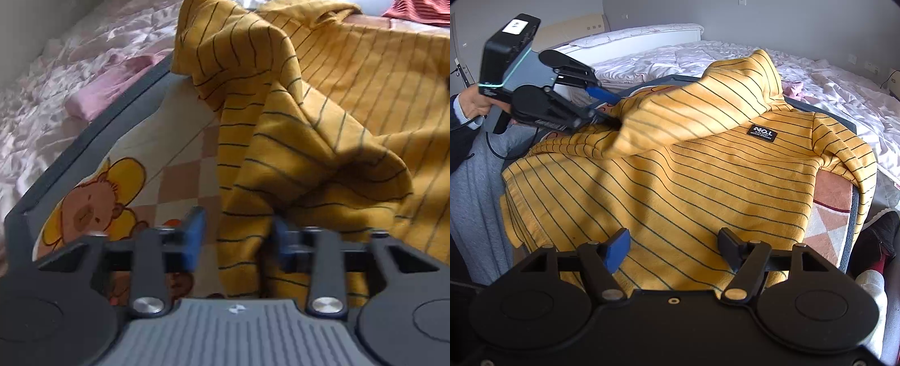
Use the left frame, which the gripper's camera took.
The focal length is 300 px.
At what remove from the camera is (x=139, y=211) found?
0.869 ft

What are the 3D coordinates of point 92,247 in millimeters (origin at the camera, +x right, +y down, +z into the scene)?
(-40, 20, 85)

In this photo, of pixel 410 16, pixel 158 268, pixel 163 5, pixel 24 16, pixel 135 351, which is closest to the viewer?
pixel 135 351

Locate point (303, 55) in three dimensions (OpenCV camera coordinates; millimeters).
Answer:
(83, -134, 294)

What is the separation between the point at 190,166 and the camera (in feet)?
0.881

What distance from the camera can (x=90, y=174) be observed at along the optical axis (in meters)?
0.344

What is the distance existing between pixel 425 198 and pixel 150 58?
477mm

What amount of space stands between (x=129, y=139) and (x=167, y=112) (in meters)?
0.055

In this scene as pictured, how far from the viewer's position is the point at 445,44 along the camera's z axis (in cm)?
19.8

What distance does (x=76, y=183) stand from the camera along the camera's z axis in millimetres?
346

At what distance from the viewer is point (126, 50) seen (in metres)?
0.748

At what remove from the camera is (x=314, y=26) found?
0.305 meters

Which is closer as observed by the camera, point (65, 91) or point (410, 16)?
point (410, 16)

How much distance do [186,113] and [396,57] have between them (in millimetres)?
222

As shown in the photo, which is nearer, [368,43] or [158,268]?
[158,268]

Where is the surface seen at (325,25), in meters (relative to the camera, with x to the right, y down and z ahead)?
(0.115, -0.177, 0.299)

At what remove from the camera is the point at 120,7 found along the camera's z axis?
122.9cm

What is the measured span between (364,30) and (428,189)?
0.638 feet

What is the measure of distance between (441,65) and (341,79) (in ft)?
0.313

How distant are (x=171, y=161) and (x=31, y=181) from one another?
372mm

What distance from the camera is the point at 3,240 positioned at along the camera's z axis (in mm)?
440

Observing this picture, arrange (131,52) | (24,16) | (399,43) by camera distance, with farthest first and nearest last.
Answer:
(24,16) → (131,52) → (399,43)

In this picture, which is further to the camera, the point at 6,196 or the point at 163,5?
the point at 163,5
